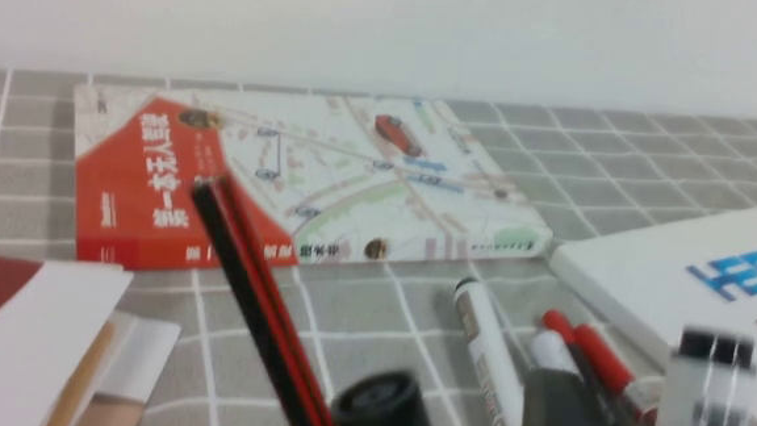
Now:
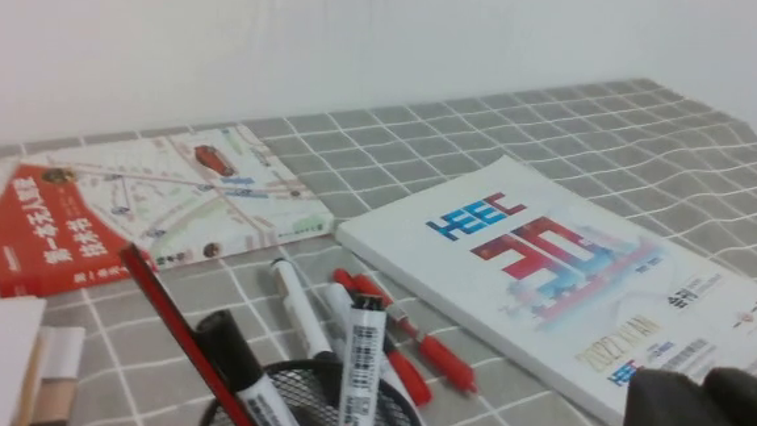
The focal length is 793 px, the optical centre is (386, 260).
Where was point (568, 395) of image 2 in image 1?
out of view
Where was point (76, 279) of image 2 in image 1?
[188, 254]
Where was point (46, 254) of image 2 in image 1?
[156, 213]
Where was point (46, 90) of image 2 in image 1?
[210, 16]
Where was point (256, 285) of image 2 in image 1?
[431, 312]
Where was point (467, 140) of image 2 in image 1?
[731, 168]
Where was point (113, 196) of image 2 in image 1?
[262, 155]
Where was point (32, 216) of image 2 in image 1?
[152, 161]
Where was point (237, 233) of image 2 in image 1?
[415, 232]
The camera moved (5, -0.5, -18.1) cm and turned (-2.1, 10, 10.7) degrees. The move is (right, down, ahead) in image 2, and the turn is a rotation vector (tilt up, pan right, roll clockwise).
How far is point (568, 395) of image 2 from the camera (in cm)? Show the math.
In image 1: out of view, so can't triangulate
Depth ≈ 49.7 cm
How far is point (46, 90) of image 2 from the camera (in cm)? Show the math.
In image 1: (210, 16)
Lens distortion: small
Corrected for the turn = (210, 16) rotated by (2.1, -10, -10.7) degrees = (5, 21)
Disparity in y = 21 - 90 = -69 px
Pixels from centre = 21 - 260 = -239 px
Depth = (focal length * move down - pixels from centre * move ahead) / disparity = (793 * (-0.5) - (-239) * (-18.1)) / (-69) = (-396.5 - 4325.9) / (-69) = -4722.4 / (-69) = 68.4 cm
